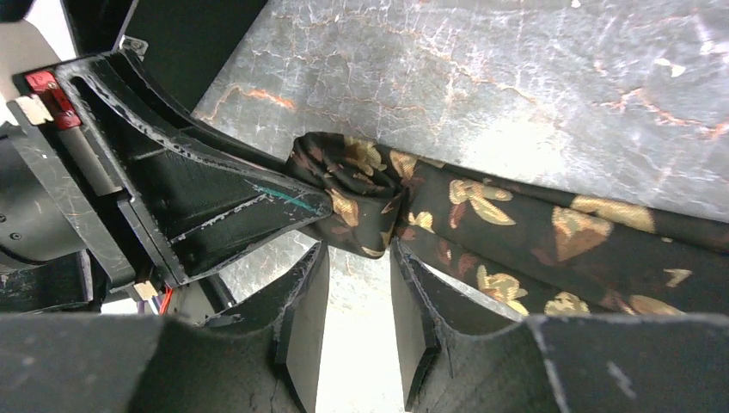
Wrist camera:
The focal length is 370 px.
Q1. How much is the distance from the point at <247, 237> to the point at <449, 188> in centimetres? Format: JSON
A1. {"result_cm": 10.4}

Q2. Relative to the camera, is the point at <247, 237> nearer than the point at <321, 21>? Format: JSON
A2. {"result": true}

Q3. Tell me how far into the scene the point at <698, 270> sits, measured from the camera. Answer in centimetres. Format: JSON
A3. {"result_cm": 12.9}

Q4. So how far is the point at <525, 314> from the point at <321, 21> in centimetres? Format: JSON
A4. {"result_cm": 20.8}

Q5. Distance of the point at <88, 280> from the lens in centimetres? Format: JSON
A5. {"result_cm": 29.4}

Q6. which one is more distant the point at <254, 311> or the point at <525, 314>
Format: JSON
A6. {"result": "point at <525, 314>"}

